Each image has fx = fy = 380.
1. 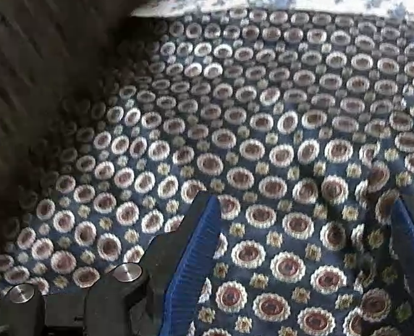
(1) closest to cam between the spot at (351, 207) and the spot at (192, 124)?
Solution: The spot at (351, 207).
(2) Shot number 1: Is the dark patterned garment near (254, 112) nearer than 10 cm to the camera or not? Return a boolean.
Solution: False
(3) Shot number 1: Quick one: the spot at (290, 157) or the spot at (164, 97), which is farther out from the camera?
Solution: The spot at (164, 97).
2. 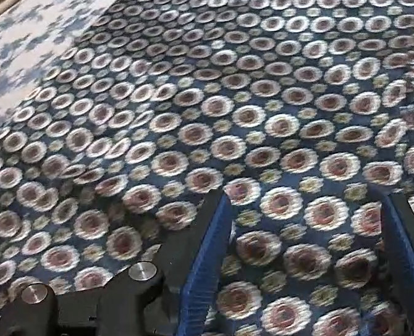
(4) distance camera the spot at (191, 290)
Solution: 7.7 cm.
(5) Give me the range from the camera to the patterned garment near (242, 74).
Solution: 22.4 cm.
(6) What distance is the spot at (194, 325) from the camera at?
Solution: 7.4 cm.
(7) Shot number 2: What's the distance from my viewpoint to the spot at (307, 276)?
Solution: 13.5 cm.
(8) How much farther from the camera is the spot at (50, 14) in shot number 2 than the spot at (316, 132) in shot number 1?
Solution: 18.7 cm.
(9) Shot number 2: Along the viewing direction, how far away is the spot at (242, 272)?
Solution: 14.5 cm.
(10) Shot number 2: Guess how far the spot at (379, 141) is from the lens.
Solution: 15.8 cm.
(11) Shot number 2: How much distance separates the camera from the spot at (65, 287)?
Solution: 15.3 cm.
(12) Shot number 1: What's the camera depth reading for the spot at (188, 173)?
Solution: 22.1 cm.
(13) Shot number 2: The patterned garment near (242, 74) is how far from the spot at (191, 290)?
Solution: 17.0 cm.
